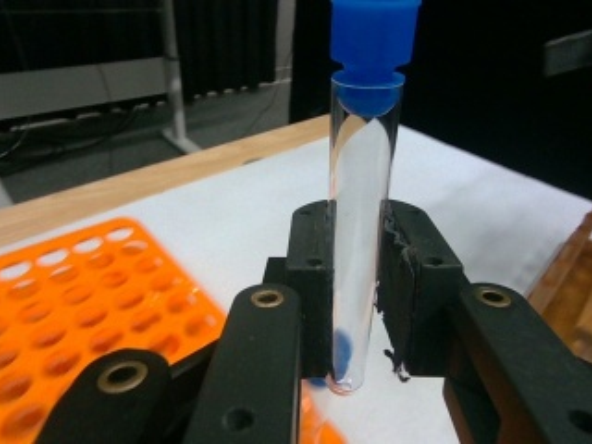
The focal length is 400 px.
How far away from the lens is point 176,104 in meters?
1.81

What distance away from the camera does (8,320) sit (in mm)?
234

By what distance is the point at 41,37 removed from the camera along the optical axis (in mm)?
1665

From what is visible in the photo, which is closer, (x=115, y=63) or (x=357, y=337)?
(x=357, y=337)

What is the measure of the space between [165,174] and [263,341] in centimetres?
48.7

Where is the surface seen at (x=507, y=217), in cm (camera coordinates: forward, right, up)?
(45.1, 24.6, 0.5)

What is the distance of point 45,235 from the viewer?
0.37 metres

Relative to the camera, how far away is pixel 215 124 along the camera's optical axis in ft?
7.14

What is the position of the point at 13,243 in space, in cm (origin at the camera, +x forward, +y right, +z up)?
(38.8, -26.3, -2.0)

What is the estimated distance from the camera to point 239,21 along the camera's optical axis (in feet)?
7.75

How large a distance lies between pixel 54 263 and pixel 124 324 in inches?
3.11

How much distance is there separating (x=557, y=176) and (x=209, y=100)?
2044 millimetres

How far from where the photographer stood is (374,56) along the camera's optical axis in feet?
0.20

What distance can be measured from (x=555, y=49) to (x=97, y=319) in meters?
0.37

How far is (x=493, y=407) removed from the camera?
0.07m

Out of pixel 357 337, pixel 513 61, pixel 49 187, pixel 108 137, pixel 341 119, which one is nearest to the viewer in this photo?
pixel 341 119

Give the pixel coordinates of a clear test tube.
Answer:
[357,230]
